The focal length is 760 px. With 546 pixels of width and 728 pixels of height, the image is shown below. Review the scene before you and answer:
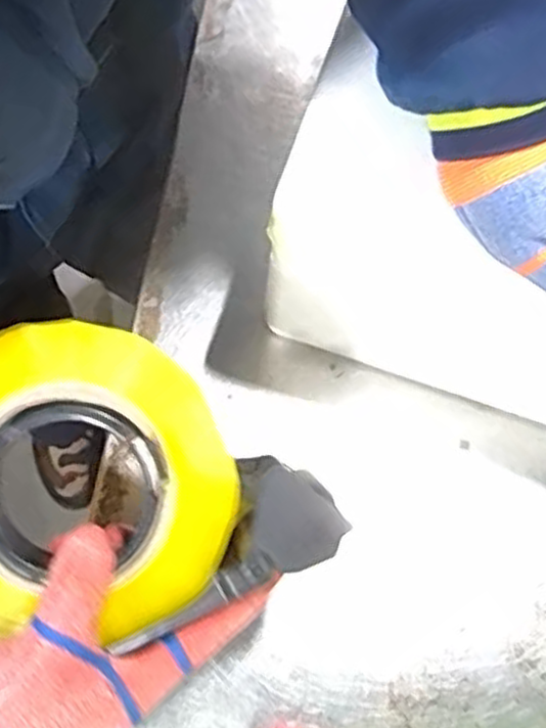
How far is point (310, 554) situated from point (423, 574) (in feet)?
0.505

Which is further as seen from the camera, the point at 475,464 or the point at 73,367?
the point at 475,464

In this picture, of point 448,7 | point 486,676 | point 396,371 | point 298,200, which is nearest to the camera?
point 448,7

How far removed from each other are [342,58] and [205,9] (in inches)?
8.91

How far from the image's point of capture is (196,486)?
0.307 meters

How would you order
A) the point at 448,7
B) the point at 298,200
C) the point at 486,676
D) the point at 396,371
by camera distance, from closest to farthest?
the point at 448,7 → the point at 298,200 → the point at 486,676 → the point at 396,371

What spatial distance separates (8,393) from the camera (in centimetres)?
29.9

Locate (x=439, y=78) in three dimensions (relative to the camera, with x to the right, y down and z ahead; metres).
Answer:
(0.065, -0.113, 0.310)

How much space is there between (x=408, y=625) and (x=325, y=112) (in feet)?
0.901

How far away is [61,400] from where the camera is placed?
0.994 ft

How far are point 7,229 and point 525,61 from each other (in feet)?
0.994

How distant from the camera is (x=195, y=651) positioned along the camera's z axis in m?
0.312

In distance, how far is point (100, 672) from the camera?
0.288 metres

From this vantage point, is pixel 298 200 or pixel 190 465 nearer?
pixel 190 465

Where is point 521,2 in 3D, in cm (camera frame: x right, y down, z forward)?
(9.1, -13.2, 29.0)

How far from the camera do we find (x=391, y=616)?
426 millimetres

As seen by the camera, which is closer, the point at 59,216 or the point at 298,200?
the point at 298,200

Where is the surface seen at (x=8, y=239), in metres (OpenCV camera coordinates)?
(-0.161, -0.076, 0.466)

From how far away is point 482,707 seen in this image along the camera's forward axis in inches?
16.04

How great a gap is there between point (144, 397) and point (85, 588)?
0.077 m

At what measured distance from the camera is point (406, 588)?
16.99 inches

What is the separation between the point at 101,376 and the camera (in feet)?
1.001

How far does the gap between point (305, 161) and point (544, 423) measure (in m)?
0.222
